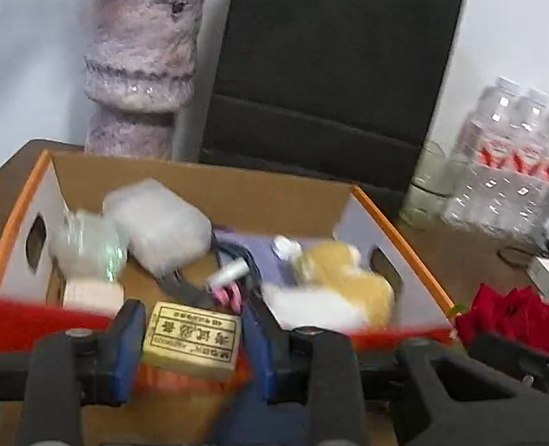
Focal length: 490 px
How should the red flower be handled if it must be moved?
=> It should be grasped gently with light pressure so that its petals are not crushed.
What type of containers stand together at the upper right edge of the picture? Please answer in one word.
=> Bottles
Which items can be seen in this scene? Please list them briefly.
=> Open box of assorted items, gripped printed block, bottles, red flower, mottled column
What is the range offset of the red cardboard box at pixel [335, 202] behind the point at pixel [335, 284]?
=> 14 centimeters
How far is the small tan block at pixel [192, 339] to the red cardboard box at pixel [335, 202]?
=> 40 centimeters
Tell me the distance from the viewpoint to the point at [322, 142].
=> 55 centimeters
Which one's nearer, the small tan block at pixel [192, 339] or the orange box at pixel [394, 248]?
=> the small tan block
